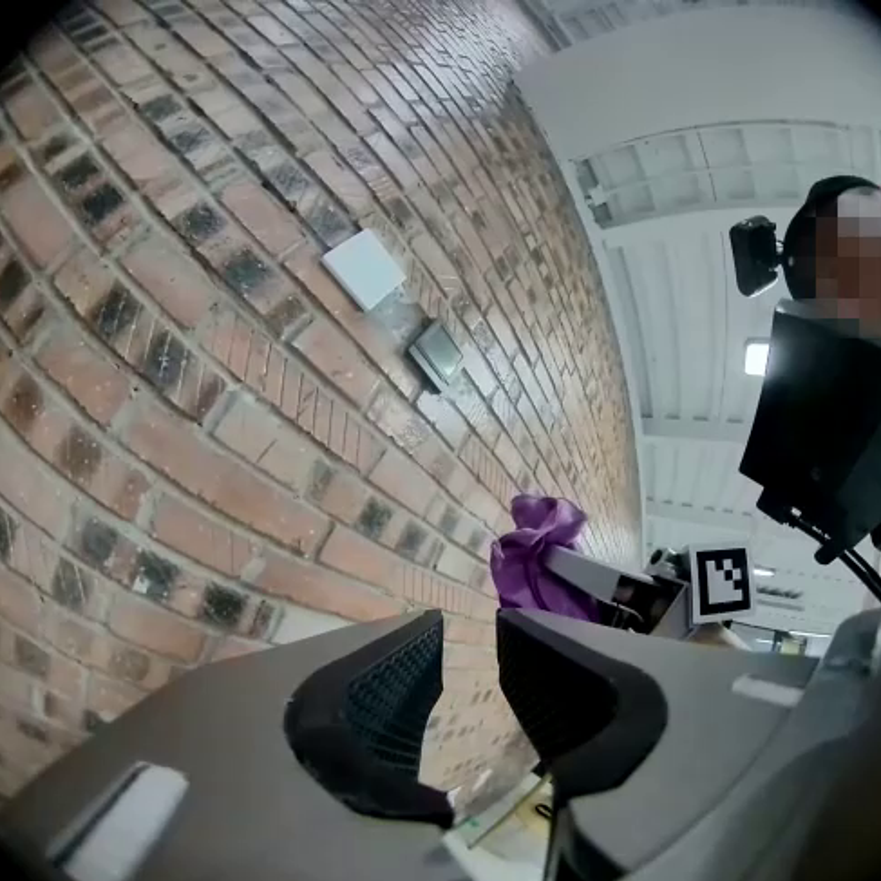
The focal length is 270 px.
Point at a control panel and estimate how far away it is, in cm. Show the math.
Pixel: (436, 357)
Edges: (418, 333), (455, 375)
Span in pixels = √((455 - 418)² + (375 - 333)²) = 56 px
Actual span ≈ 8.6 cm
Distance from the camera = focal length × actual span / span in pixels = 270 × 8.6 / 56 = 41.5 cm
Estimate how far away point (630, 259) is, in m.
1.103
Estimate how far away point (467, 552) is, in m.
0.509
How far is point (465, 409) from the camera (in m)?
0.469
